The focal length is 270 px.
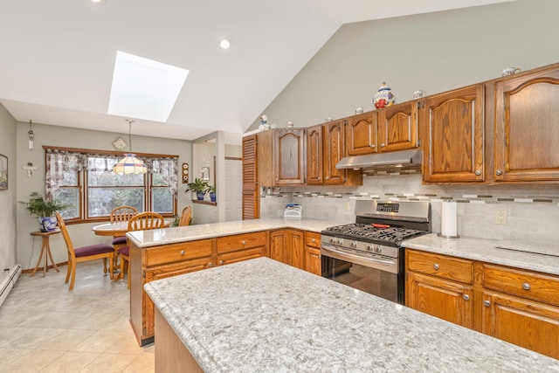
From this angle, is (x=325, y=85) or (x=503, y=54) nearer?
(x=503, y=54)

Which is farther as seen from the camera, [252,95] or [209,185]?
[209,185]

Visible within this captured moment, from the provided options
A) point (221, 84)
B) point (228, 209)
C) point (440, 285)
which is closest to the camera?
point (440, 285)

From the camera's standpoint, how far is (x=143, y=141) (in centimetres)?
548

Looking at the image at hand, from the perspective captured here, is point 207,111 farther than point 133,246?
Yes

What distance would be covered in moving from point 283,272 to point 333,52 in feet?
10.2

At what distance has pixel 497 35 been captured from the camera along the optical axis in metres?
2.18

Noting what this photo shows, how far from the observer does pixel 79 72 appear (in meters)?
3.08

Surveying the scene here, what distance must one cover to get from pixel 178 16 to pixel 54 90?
6.12ft

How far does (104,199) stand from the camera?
16.8ft

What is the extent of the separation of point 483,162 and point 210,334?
220cm

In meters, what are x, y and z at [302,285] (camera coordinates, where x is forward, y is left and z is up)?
(1.17, -0.10, -0.43)

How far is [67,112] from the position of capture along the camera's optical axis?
3.75 metres

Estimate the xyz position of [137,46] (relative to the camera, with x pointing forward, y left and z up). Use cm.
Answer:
(294, 155, 153)

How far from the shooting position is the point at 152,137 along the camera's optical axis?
18.4 feet

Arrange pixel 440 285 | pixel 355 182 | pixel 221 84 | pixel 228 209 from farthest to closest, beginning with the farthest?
pixel 228 209 → pixel 221 84 → pixel 355 182 → pixel 440 285

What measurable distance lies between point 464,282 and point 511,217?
78cm

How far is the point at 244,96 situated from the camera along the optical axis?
13.8 ft

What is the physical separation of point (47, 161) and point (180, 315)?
5099 millimetres

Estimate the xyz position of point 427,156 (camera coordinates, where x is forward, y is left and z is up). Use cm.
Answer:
(232, -128, 26)

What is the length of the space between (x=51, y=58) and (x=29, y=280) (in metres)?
3.17

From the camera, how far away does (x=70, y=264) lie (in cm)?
383

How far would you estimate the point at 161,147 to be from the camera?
572cm
